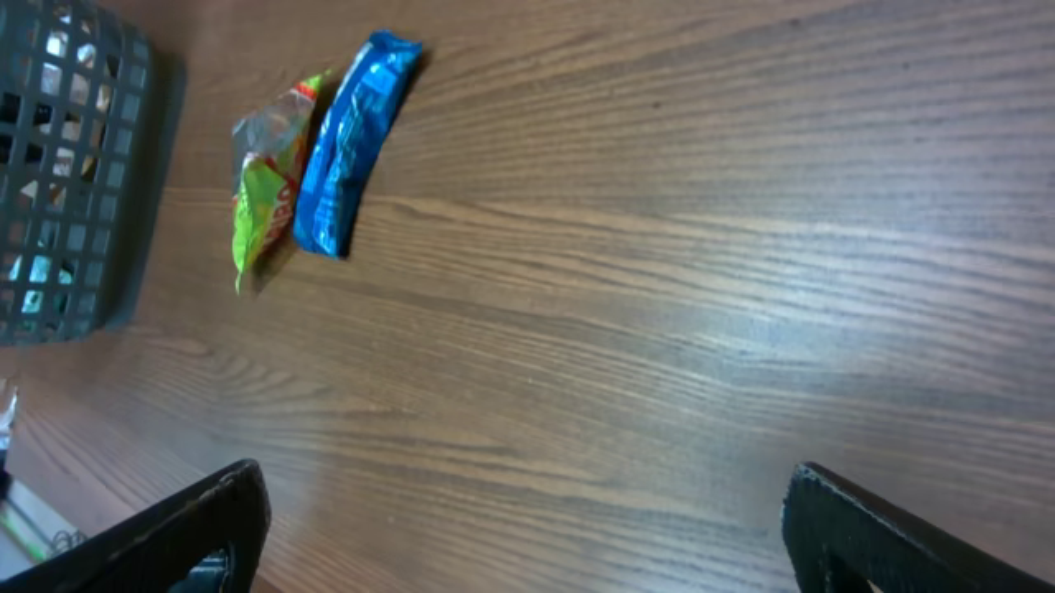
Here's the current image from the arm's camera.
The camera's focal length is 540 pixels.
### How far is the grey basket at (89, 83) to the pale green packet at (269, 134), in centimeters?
22.6 centimeters

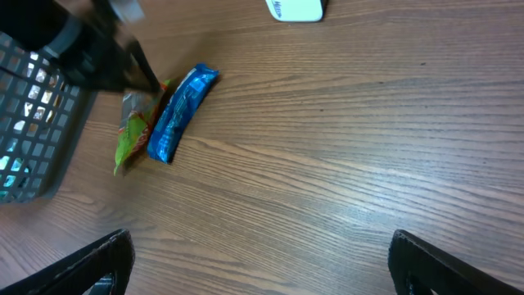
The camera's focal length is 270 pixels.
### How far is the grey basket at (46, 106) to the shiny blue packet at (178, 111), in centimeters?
31.6 centimeters

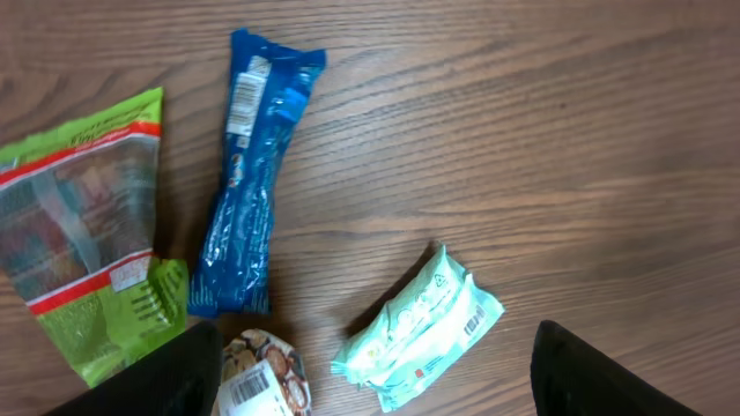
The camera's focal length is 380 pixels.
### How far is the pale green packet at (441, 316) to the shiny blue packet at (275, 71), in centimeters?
20.0 centimeters

